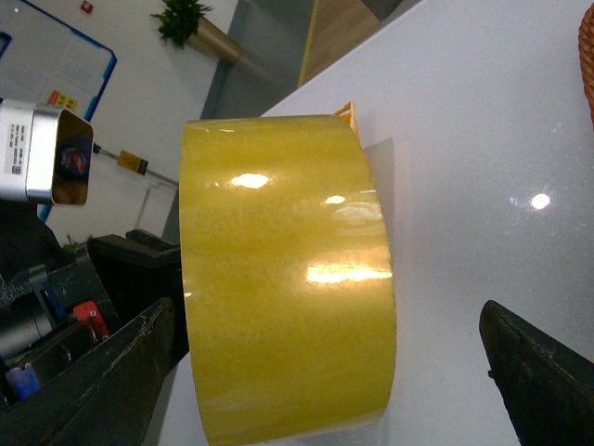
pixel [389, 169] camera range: 50.0 centimeters
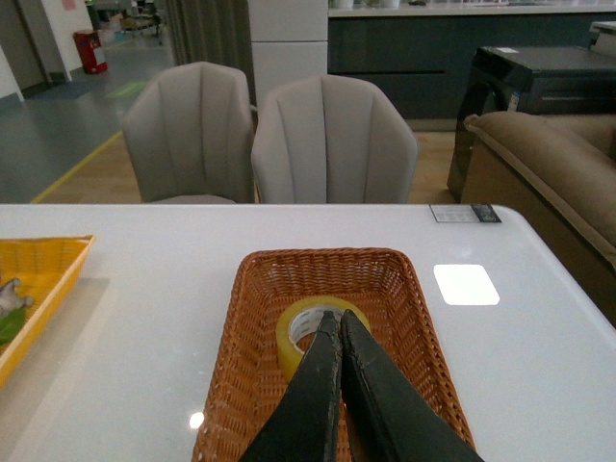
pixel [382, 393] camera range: 6.9 centimeters
